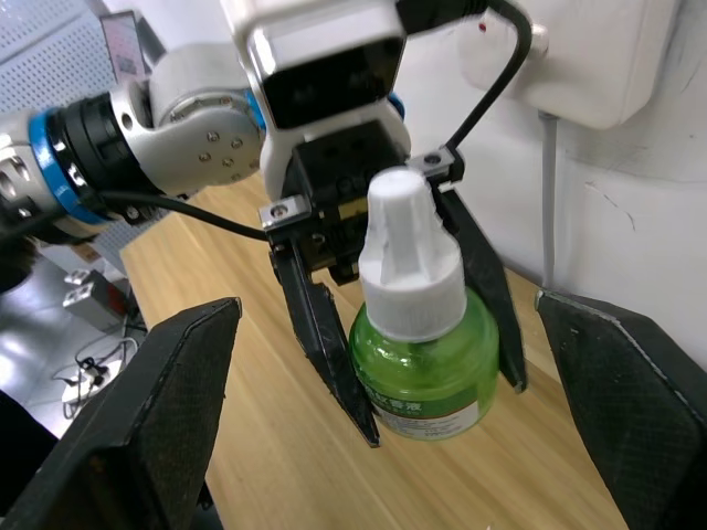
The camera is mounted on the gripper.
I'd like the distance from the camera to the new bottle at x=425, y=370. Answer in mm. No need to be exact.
108
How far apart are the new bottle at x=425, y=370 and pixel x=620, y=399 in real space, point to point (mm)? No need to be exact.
45
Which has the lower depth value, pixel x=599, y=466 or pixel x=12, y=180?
pixel x=599, y=466
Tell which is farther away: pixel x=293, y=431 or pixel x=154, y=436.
pixel x=293, y=431
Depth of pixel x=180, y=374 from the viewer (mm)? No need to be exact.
70
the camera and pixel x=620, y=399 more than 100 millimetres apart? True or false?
False
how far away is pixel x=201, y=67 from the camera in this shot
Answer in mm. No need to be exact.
201
